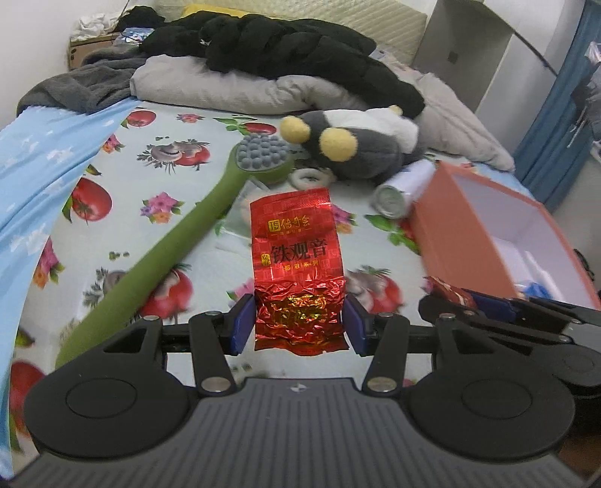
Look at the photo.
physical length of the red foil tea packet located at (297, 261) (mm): 99
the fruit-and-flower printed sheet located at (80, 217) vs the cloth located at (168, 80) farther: cloth
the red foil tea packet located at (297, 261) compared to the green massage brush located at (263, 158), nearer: red foil tea packet
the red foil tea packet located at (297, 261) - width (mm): 52
